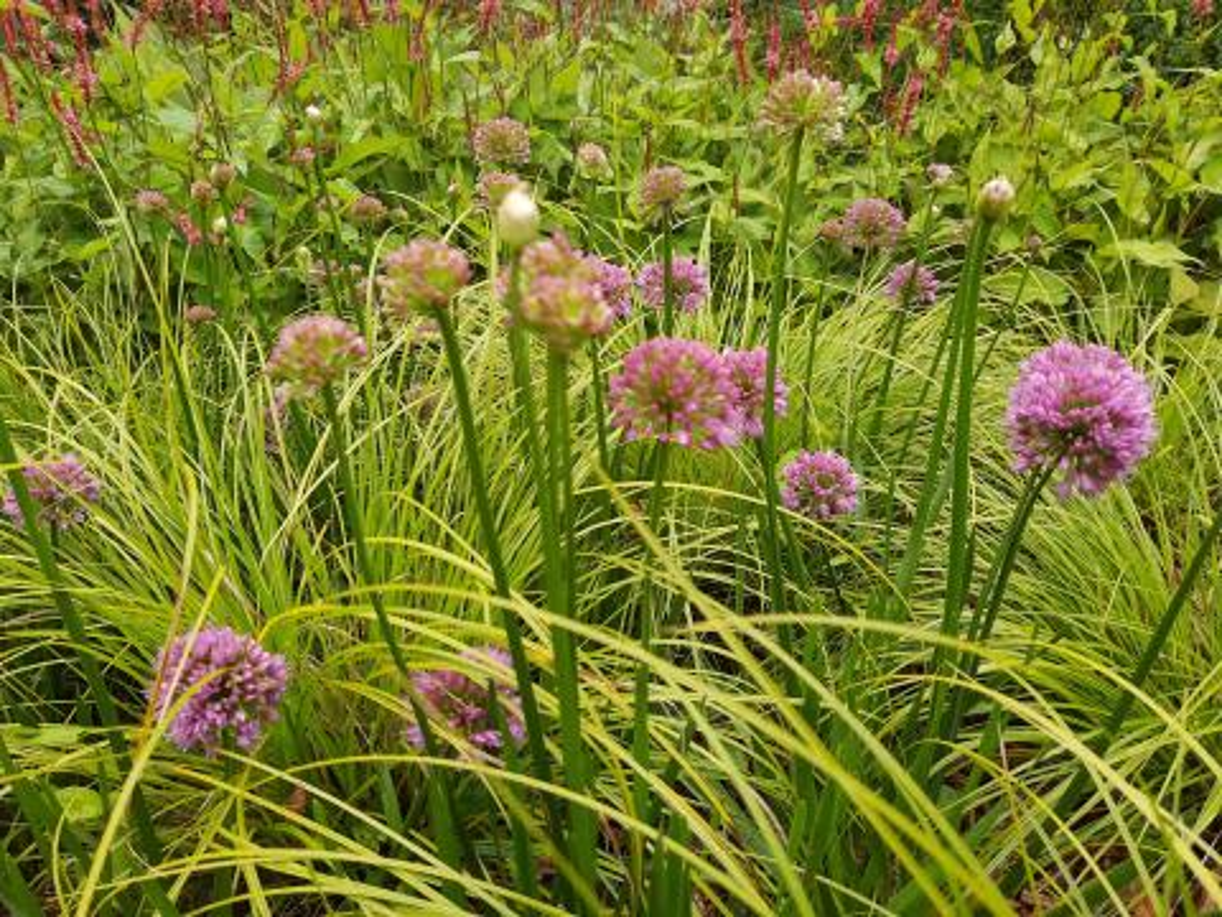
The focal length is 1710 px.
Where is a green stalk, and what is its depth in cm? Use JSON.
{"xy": [958, 464], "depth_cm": 62.1}
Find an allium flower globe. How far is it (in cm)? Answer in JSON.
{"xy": [1080, 416], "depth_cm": 60.9}
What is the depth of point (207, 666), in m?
0.61
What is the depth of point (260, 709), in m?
0.61
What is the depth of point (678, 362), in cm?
55.8
